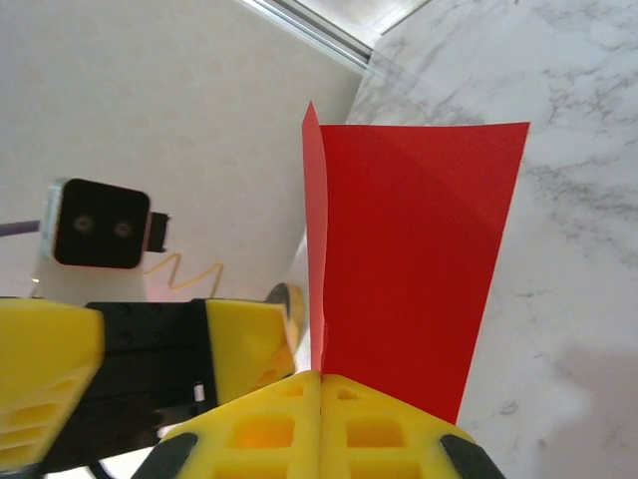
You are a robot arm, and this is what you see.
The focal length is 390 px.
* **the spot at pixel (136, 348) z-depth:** 7.3 inches
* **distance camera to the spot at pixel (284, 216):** 28.7 inches
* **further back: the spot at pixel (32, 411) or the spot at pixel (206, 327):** the spot at pixel (206, 327)
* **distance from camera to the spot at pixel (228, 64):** 25.8 inches
